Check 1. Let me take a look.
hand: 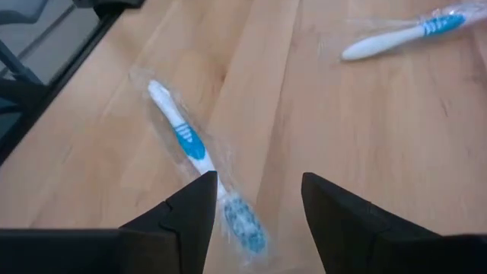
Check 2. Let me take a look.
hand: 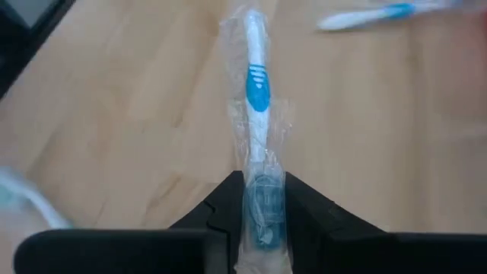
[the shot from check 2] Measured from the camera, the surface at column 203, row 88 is 20.2 cm away.
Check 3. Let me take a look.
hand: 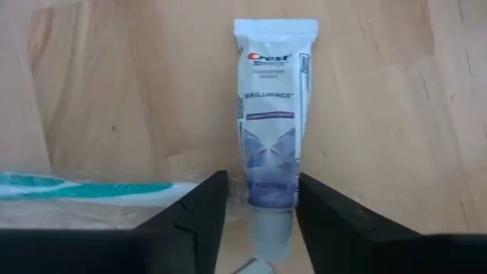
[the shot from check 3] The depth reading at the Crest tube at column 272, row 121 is 8.9 cm.
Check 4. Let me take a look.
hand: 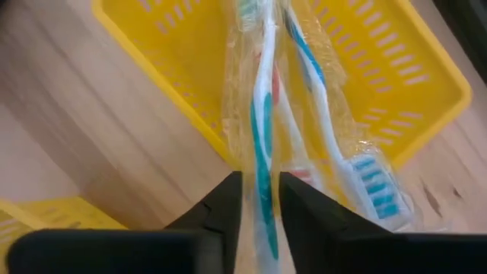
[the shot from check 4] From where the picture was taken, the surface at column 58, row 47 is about 15.9 cm away.
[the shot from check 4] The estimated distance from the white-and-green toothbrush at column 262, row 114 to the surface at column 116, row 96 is 11.0 cm.
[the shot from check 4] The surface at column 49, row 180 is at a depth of 16.5 cm.
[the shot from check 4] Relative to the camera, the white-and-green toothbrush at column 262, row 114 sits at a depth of 10.7 cm.
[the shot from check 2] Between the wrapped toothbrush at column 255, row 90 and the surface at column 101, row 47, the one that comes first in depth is the wrapped toothbrush at column 255, row 90.
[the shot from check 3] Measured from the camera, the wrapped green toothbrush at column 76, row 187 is 10.6 cm away.
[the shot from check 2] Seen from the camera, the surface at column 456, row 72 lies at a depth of 21.2 cm.
